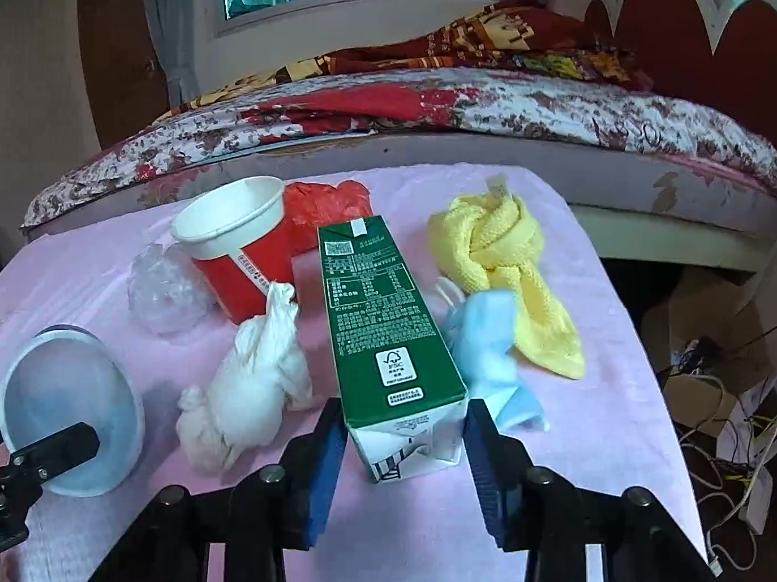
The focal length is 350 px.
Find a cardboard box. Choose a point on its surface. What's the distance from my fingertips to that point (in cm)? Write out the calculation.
Where the fingertips would meet: at (406, 413), depth ≈ 12.9 cm
Cardboard box: at (400, 386), depth ≈ 10.6 cm
Ahead = object depth − fingertip depth = 10.6 − 12.9 = -2.3 cm
Right of the fingertips ≈ -0.2 cm
Down from the fingertips ≈ -1.5 cm
Distance = √(ahead² + right² + down²) = √((-2.3)² + (-0.2)² + (-1.5)²) = 2.8 cm
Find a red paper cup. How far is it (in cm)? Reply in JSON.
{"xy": [234, 235], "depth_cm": 15.4}
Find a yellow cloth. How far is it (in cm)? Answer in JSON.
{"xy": [485, 242], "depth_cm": 18.2}
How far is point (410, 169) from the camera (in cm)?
38.1
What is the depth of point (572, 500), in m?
0.07
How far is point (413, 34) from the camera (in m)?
1.32
